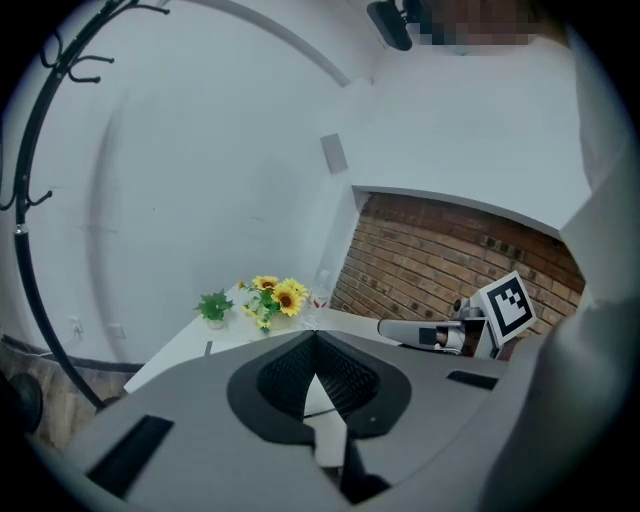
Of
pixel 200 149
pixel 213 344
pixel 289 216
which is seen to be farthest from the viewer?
pixel 289 216

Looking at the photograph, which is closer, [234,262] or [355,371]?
[355,371]

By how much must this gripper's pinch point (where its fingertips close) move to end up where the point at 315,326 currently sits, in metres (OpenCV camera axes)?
(-0.017, 0.217, 0.429)

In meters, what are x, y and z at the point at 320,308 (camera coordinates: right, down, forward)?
(0.009, 0.179, 0.488)

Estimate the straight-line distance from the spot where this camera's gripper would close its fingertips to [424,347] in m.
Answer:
0.115

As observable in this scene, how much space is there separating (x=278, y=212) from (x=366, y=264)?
23.42 inches

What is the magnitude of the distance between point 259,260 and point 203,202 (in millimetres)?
402

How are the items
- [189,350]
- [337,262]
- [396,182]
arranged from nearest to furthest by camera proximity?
[189,350]
[396,182]
[337,262]

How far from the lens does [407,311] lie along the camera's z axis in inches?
26.70

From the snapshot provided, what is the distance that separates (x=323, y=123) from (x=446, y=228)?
0.909 metres

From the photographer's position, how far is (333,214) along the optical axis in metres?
0.863

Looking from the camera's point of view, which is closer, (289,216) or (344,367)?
(344,367)

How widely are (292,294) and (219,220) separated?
49.2cm

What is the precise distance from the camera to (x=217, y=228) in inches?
24.22

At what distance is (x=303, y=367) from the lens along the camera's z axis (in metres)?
0.088

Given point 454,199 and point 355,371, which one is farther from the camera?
point 454,199

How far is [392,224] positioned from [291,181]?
2.021 ft

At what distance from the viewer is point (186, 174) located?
0.460m

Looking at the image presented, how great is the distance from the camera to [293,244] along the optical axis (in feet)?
2.953

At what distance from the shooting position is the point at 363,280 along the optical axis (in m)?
0.890

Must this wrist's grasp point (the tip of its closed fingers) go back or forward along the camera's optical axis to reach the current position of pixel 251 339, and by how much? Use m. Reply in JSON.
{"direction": "forward", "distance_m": 0.276}

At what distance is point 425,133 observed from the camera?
52.2cm

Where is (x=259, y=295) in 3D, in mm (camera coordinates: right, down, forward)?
(-182, 126, 444)

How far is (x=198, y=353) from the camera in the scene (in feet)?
0.886

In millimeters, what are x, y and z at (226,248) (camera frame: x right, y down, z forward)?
(-443, -33, 667)

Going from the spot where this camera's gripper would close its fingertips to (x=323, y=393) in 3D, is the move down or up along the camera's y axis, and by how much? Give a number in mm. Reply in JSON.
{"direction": "down", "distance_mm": 279}

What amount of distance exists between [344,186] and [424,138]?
498 mm
